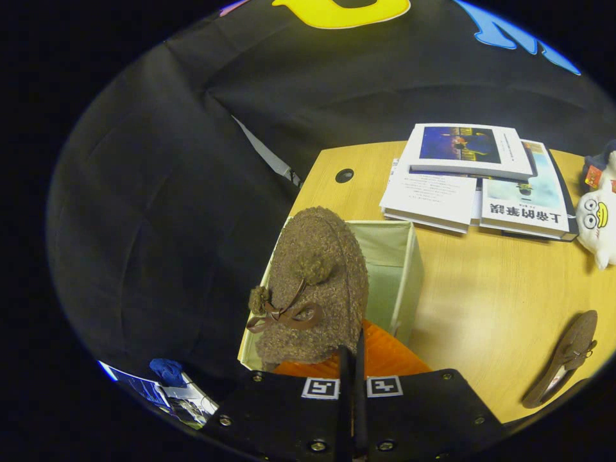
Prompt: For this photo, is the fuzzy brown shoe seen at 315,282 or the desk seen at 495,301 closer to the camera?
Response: The fuzzy brown shoe.

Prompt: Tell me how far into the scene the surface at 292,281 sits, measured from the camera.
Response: 127 mm.

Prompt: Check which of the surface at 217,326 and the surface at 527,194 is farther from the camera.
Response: The surface at 217,326.

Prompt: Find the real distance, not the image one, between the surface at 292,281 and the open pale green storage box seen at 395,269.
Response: 277 mm.

